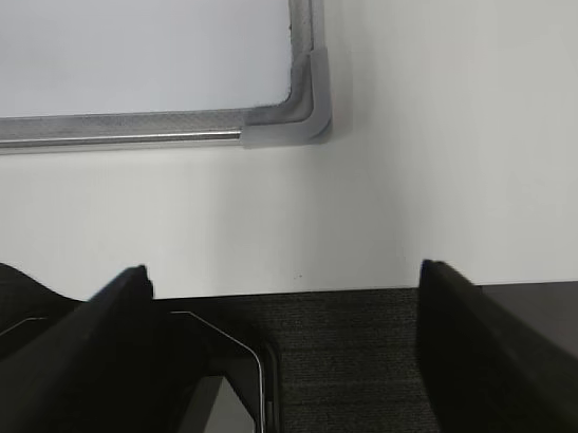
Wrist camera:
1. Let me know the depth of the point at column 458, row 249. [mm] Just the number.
275
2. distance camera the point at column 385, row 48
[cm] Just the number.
27.7
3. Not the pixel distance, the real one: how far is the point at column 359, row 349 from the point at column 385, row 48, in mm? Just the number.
882
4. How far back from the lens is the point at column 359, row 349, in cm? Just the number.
107.6
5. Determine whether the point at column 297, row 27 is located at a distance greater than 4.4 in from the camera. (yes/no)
Yes
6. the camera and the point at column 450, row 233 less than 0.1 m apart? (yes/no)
No
